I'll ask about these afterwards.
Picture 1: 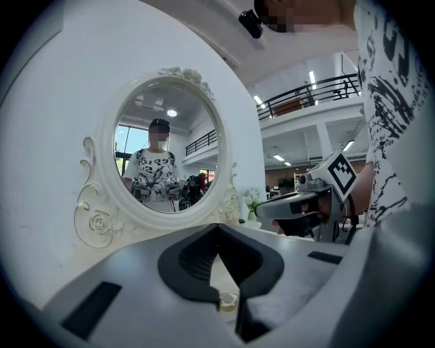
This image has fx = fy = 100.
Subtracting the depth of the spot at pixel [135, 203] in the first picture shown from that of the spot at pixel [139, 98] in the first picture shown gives 2in.
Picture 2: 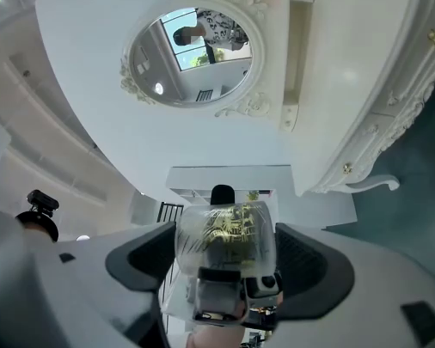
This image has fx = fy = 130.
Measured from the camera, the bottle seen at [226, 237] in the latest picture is 4in away.
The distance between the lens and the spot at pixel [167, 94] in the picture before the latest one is 15in.
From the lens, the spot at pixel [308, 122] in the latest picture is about 16in away.
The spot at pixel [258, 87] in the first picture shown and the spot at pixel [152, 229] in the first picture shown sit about 209in from each other.
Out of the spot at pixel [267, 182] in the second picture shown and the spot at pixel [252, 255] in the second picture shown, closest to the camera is the spot at pixel [252, 255] in the second picture shown.
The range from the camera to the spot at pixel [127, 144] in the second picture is 46in.
